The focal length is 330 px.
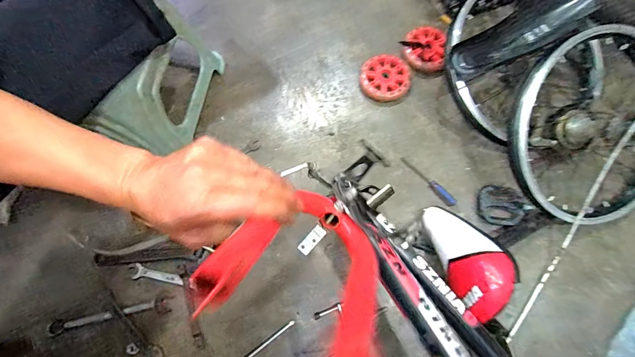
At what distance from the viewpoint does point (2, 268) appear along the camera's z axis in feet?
1.965

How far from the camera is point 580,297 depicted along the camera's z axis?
548 millimetres

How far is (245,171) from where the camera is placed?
299 millimetres

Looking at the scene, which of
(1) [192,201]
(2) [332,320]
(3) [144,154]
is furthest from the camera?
(2) [332,320]

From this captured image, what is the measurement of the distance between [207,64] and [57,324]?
1.742ft

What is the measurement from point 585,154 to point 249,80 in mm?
653

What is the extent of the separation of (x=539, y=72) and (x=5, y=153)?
2.133 ft

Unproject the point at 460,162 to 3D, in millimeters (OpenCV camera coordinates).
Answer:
(273, -31, 627)

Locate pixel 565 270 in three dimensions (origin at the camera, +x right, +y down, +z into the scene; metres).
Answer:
(0.427, 0.158, 0.565)

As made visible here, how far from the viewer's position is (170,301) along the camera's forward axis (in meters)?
0.569

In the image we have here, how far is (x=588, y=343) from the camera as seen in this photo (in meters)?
0.525

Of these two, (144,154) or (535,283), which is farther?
(535,283)

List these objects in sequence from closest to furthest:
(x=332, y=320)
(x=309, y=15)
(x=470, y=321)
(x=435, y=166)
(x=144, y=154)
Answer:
(x=144, y=154) < (x=470, y=321) < (x=332, y=320) < (x=435, y=166) < (x=309, y=15)

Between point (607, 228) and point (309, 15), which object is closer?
point (607, 228)

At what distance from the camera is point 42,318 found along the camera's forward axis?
57.0cm

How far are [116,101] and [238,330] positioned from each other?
407 millimetres

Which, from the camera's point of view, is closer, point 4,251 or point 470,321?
point 470,321

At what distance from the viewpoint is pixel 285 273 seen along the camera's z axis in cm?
58.4

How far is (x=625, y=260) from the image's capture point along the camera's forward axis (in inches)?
21.95

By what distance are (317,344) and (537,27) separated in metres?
0.673

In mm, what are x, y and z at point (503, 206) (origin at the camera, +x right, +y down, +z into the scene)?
(331, 49, 582)

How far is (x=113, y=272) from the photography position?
59.1 centimetres

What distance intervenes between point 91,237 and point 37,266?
10.6 cm
